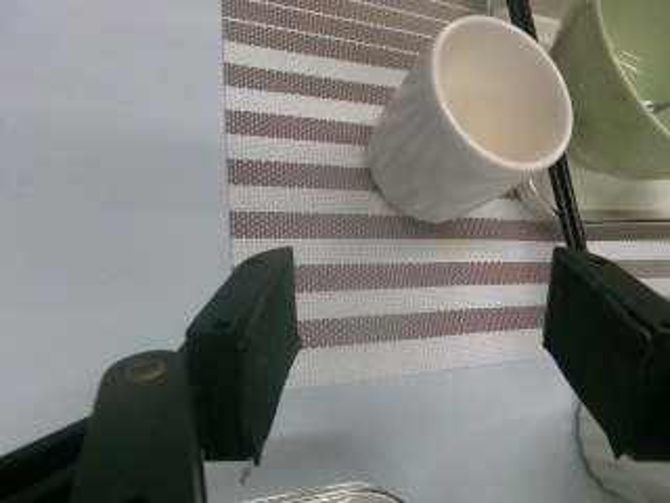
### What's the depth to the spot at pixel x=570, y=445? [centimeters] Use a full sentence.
Seen from the camera, the spot at pixel x=570, y=445 lies at a depth of 20.7 cm.

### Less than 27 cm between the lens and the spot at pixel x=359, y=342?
yep

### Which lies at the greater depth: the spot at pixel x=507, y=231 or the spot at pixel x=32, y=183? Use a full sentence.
Checking the spot at pixel x=507, y=231 against the spot at pixel x=32, y=183, the farther from the camera turns out to be the spot at pixel x=507, y=231.

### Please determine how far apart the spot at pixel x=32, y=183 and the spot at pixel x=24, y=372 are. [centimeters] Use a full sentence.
The direct distance between the spot at pixel x=32, y=183 and the spot at pixel x=24, y=372 works out to 6.5 cm.

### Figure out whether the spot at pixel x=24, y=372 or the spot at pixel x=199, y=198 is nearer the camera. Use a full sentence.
Out of the spot at pixel x=199, y=198 and the spot at pixel x=24, y=372, closest to the camera is the spot at pixel x=24, y=372.

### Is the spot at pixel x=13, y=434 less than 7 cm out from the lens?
nope

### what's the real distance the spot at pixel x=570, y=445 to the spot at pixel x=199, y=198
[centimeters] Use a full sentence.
The straight-line distance between the spot at pixel x=570, y=445 and the spot at pixel x=199, y=198 is 20.3 cm.

